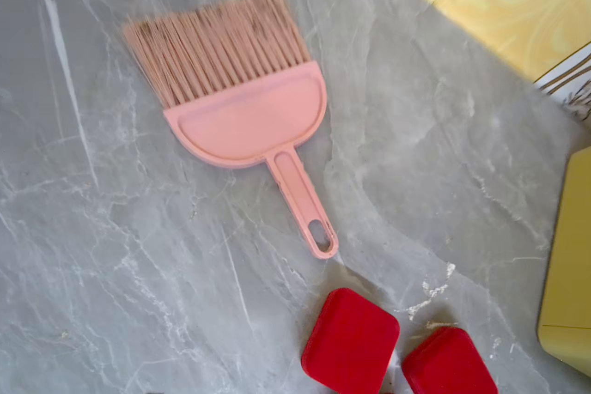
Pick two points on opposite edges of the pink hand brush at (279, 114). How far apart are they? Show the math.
True size ≈ 11.0 cm
Edge pixels: (197, 156), (326, 91)
Size in pixels = √((326 - 197)² + (156 - 91)²) = 144 px
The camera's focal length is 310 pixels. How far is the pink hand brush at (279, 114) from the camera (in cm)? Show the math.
Distance from the camera = focal length · true size / size in pixels = 310 · 11.0 / 144 = 23.7 cm
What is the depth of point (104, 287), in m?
0.186
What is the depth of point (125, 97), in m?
0.207
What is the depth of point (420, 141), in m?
0.272
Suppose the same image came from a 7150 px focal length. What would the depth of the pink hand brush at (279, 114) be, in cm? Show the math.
Distance from the camera = focal length · true size / size in pixels = 7150 · 11.0 / 144 = 546.2 cm
